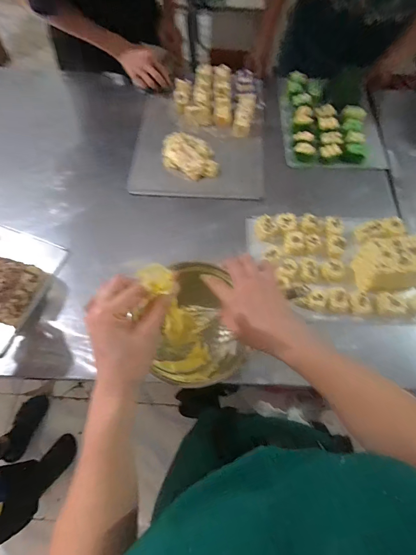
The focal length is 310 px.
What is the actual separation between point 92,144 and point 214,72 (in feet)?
1.31

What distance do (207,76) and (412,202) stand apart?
2.133 ft

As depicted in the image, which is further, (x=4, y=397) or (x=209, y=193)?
(x=4, y=397)

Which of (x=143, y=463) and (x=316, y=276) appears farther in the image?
(x=143, y=463)

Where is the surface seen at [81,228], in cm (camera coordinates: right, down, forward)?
(-29.1, -11.1, 71.0)

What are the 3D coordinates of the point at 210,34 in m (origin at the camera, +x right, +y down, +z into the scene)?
(0.015, -1.700, 2.166)

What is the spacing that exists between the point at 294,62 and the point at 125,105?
22.69 inches

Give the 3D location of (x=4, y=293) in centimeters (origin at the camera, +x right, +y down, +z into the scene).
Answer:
(-38.8, 3.1, 59.0)

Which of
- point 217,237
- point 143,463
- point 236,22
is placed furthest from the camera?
point 236,22

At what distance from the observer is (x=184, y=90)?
33.72 inches

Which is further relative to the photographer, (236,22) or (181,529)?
(236,22)

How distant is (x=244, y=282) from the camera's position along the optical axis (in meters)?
0.41

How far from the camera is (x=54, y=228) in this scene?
707 mm

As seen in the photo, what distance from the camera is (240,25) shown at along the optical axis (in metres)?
1.98

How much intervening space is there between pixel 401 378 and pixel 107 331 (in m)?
0.57

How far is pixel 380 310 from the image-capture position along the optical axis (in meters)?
0.61

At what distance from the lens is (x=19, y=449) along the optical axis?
45.23 inches

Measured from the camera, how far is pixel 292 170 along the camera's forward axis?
0.79m

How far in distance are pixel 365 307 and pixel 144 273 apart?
0.48 metres

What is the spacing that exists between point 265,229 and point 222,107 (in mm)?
433

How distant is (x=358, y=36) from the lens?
0.84m

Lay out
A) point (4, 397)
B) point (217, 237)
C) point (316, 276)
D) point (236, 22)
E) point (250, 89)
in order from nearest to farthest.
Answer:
1. point (316, 276)
2. point (217, 237)
3. point (250, 89)
4. point (4, 397)
5. point (236, 22)

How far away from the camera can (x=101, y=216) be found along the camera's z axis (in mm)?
727
